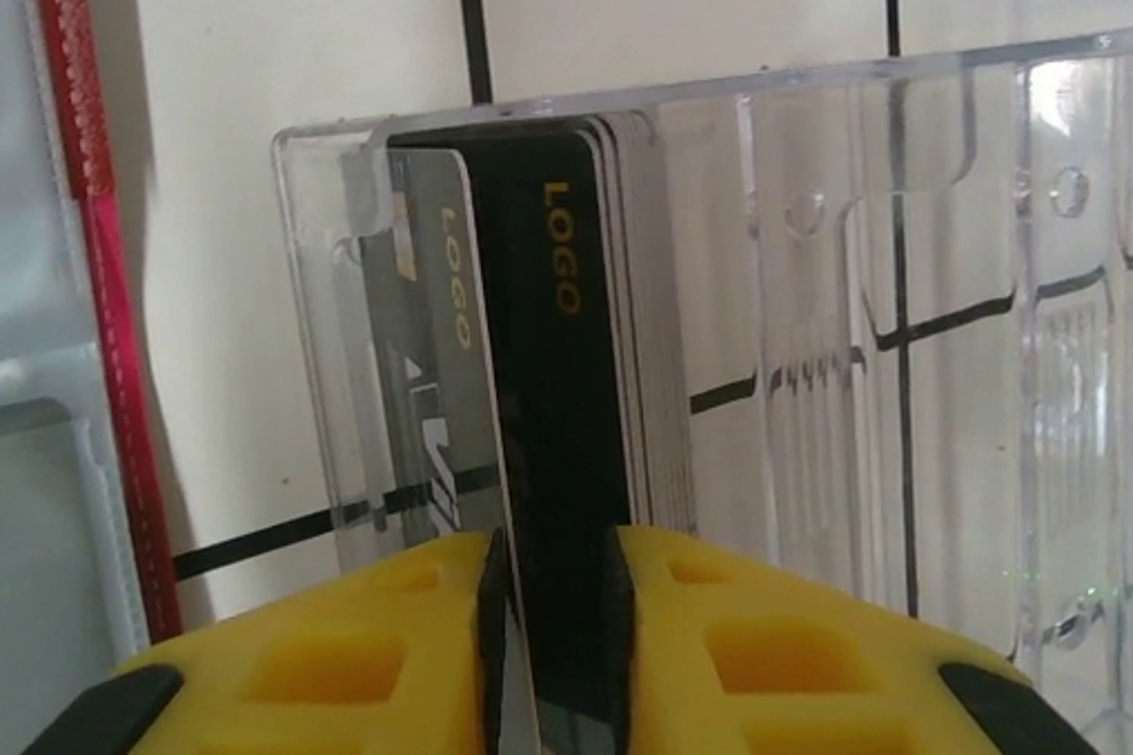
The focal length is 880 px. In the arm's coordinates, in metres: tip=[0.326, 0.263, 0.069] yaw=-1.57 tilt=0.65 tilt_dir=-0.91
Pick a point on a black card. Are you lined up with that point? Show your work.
Black card: pixel (570, 381)
Going straight down, the gripper lands at: (391, 460)
Gap right in the image ≈ 0.004 m
Gap up in the image ≈ 0.020 m
Image right, in the arm's axes = (cos(yaw), sin(yaw)) = (cos(-1.57), sin(-1.57)) = (0.001, -1.000)
Image up, in the arm's axes = (-sin(yaw), cos(yaw)) = (1.000, 0.001)
Move = gap right × image right + gap up × image up = 0.004 × (0.001, -1.000) + 0.020 × (1.000, 0.001) = (0.020, -0.004) m
New position = tip + move = (0.326, 0.263) + (0.020, -0.004) = (0.346, 0.259) m
Length of the move = √(0.020² + (-0.004)²) = 0.02040 m
Lined up (within 0.02 m)? 0.02040 ≥ 0.02, so no
